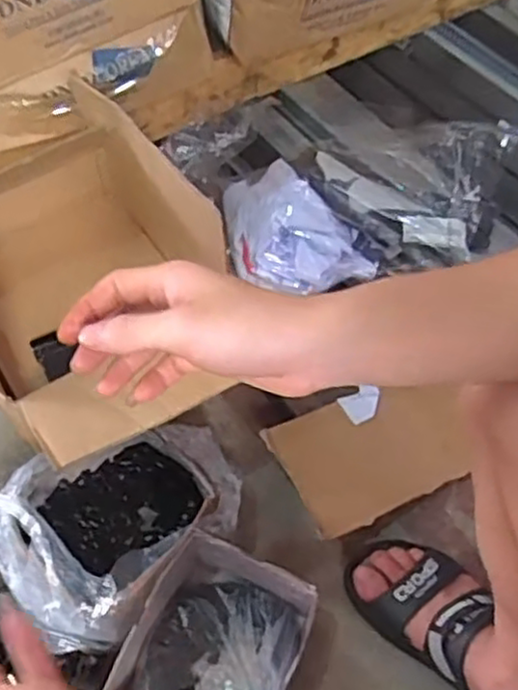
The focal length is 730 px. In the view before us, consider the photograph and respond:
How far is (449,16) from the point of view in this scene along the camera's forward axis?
1197 millimetres

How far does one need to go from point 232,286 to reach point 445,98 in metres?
0.870

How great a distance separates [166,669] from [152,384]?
410 mm

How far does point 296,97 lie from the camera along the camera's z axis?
110.8 centimetres

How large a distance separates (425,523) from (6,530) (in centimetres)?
46.0

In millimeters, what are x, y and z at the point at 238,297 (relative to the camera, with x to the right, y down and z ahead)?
(-12, -25, 391)

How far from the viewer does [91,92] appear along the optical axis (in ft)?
2.731

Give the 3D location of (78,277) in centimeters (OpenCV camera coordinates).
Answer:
(-24.1, -8.9, 95.3)

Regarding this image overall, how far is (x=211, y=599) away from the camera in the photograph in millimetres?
768

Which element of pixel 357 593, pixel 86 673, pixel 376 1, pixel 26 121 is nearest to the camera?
pixel 86 673

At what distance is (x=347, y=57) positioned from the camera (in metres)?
1.147

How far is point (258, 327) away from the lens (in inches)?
15.13

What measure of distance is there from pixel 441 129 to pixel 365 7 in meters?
0.231

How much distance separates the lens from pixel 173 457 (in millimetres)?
819

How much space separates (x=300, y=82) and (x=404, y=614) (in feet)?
2.536

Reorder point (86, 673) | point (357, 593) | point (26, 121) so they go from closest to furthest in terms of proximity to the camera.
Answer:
point (86, 673) → point (357, 593) → point (26, 121)

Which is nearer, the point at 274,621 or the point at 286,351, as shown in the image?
the point at 286,351

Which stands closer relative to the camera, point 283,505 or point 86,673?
point 86,673

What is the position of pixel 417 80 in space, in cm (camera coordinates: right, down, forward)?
(23.6, -40.1, 115.9)

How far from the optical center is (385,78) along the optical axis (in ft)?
3.790

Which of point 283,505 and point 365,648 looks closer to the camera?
point 365,648

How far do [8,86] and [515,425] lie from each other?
0.673m

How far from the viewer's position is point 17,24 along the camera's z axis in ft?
2.535
